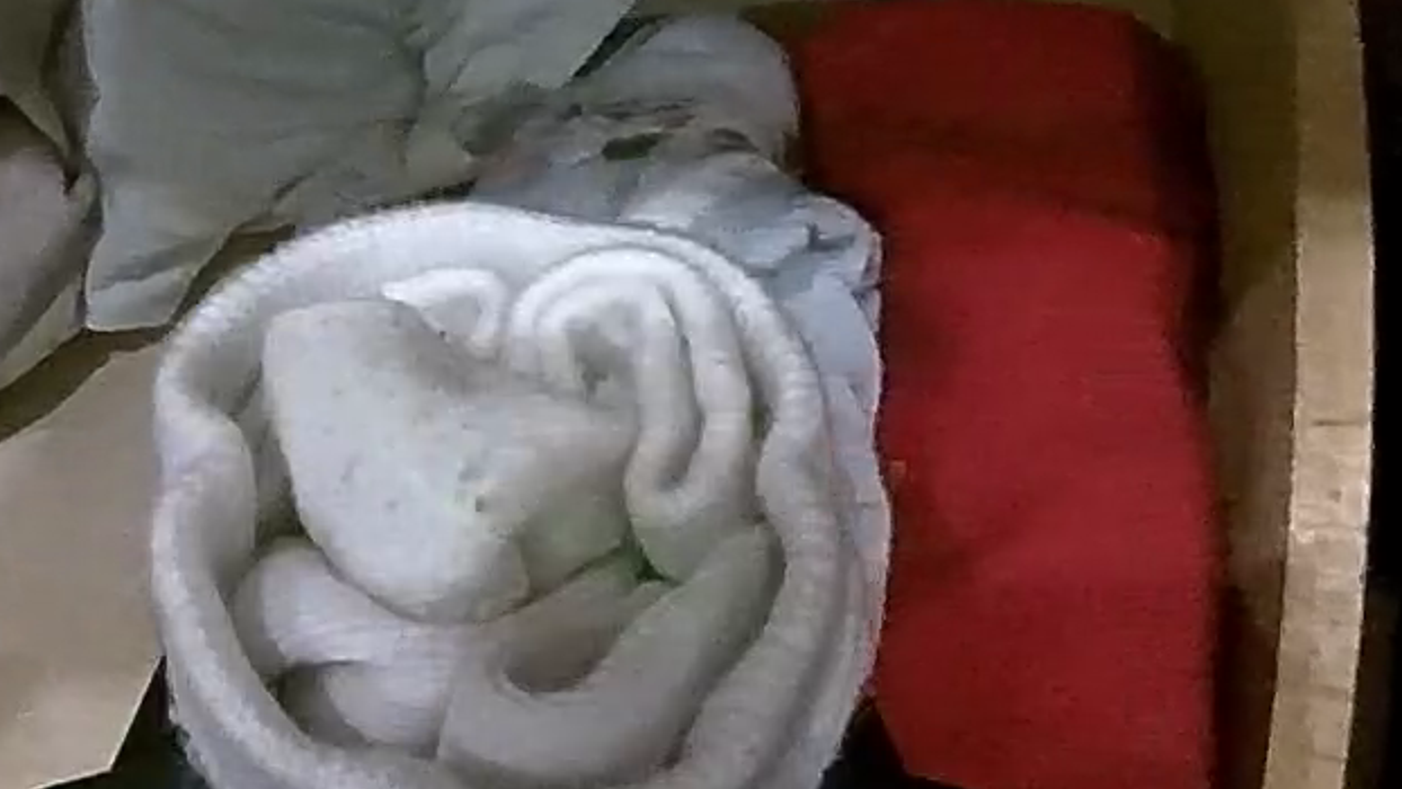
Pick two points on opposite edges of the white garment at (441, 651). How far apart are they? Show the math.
True size ~ 4.6 cm
Edge pixels: (178, 721), (856, 543)
Size in pixels = sqrt((856 - 178)**2 + (721 - 543)**2) = 701 px
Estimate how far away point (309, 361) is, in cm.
9.7
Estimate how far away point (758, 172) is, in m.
0.185
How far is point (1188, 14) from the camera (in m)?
0.200
